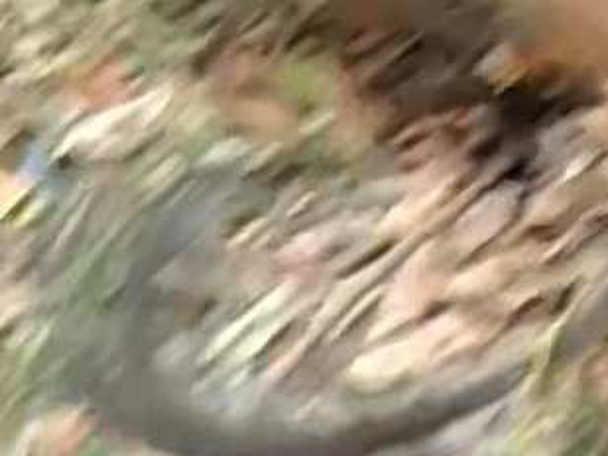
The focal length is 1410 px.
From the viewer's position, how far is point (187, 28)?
1472mm

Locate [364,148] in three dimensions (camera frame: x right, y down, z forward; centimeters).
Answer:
(5.1, -6.7, 118.7)

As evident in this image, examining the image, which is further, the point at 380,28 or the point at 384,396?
the point at 380,28

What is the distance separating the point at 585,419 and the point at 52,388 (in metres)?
0.377

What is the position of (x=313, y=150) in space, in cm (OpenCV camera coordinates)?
(0.8, -6.6, 118.8)

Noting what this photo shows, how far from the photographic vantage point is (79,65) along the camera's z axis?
1.426 m

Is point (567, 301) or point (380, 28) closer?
point (567, 301)

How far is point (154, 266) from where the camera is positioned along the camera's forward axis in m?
1.144

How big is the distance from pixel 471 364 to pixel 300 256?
21.4 centimetres

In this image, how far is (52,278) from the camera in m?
1.137

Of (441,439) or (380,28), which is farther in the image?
(380,28)

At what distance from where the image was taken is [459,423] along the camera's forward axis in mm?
932

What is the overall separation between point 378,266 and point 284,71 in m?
0.282

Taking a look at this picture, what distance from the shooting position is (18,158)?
1.283 meters

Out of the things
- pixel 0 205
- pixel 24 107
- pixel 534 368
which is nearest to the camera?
pixel 534 368

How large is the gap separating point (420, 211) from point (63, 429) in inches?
12.52

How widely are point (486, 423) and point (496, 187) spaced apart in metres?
0.225

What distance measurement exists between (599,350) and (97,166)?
1.583 feet

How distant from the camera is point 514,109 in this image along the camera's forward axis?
110.5 centimetres

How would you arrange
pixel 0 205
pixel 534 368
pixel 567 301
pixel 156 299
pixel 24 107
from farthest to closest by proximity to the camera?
pixel 24 107, pixel 0 205, pixel 156 299, pixel 567 301, pixel 534 368

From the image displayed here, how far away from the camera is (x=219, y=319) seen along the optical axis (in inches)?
42.14

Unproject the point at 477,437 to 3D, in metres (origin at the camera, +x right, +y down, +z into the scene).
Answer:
(0.113, 0.137, 0.929)

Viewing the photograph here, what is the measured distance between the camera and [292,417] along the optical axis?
981 mm
